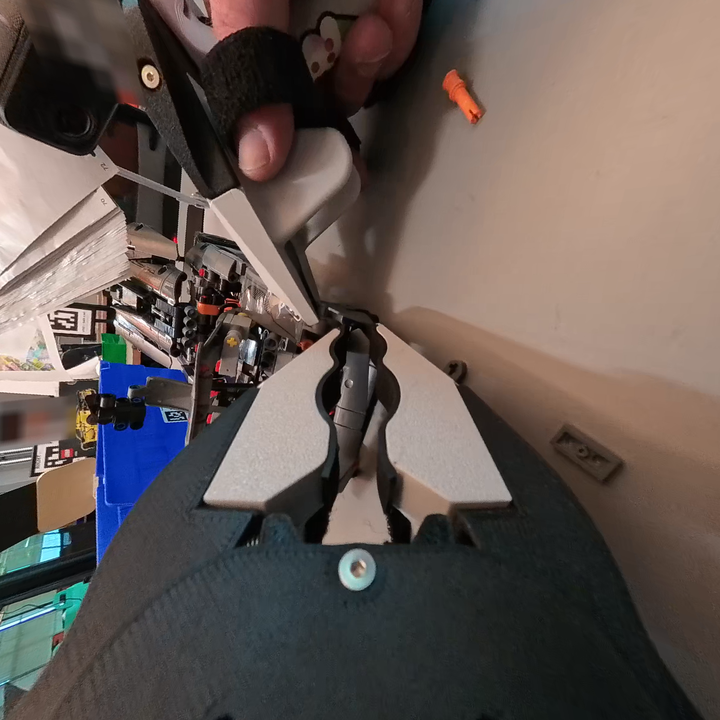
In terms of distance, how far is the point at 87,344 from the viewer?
89.03 inches

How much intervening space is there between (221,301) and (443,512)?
222mm

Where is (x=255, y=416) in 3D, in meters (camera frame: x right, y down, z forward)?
(-0.029, 0.016, 0.084)

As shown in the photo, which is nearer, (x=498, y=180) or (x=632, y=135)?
(x=632, y=135)

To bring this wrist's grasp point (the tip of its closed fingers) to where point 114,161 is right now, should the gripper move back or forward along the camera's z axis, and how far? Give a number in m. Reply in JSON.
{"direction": "forward", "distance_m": 0.854}

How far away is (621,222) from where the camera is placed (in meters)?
0.090

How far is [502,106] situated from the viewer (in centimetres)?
11.6

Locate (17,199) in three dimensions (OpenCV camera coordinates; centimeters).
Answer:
(-20.1, -9.4, 17.7)

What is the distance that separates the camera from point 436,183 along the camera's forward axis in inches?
5.41

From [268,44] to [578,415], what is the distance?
0.510 feet

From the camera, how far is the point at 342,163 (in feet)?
0.395

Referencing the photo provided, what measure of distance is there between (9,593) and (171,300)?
846 mm

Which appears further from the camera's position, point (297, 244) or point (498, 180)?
point (297, 244)

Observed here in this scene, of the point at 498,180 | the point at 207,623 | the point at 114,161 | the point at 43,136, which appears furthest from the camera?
the point at 114,161

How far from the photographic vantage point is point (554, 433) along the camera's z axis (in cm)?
10.2

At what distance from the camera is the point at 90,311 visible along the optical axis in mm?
2082

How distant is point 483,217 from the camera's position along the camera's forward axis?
4.76 inches

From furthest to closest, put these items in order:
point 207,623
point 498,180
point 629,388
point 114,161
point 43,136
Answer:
point 114,161 → point 43,136 → point 498,180 → point 629,388 → point 207,623

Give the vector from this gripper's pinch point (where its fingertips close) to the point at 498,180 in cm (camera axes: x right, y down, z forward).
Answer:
(5.3, -5.4, -3.5)

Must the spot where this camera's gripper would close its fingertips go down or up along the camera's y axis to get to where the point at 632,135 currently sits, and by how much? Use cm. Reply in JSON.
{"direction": "up", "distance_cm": 5.0}

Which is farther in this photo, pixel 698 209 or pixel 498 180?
pixel 498 180

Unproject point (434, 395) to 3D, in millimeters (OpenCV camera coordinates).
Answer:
(23, 11, 91)

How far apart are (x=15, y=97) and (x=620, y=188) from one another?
235 mm

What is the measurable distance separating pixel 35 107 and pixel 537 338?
235 mm

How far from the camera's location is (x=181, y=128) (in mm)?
104

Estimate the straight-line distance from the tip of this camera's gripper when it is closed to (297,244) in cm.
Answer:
5.5

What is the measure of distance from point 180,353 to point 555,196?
0.259m
